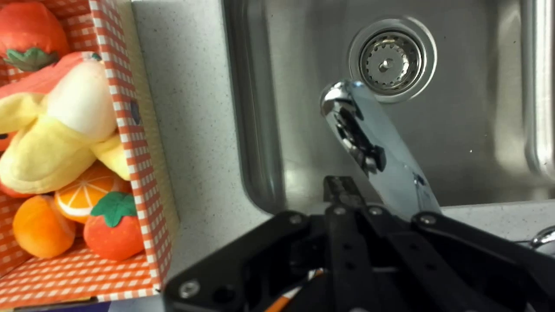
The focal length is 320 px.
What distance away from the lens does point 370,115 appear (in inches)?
6.49

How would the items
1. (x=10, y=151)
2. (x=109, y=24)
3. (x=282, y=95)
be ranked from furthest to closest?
(x=282, y=95) → (x=10, y=151) → (x=109, y=24)

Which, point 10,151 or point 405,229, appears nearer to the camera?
point 405,229

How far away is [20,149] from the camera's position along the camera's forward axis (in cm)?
21.4

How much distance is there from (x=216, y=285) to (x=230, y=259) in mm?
11

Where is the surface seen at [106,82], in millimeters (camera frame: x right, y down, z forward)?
(-121, -52, 224)

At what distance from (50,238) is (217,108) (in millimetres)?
182

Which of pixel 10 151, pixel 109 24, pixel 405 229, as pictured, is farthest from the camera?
pixel 10 151

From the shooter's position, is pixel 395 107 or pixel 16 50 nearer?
pixel 16 50

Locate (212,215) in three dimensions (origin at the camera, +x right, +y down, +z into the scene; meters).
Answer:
(-0.067, 0.059, 0.318)

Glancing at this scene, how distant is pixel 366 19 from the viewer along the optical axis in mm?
427

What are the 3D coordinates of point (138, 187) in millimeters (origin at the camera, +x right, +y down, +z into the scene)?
(-94, 21, 214)

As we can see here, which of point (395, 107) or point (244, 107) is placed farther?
point (395, 107)

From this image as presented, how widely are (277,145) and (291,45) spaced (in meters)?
0.136

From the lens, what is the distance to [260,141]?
0.430 meters

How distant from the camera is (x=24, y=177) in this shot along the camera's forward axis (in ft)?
0.709

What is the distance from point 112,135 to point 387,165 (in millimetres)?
210

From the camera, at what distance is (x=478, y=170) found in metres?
0.435

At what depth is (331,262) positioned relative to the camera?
0.091m

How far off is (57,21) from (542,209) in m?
0.463

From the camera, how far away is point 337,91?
0.519ft

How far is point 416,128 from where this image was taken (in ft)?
1.444

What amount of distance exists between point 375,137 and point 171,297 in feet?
0.403
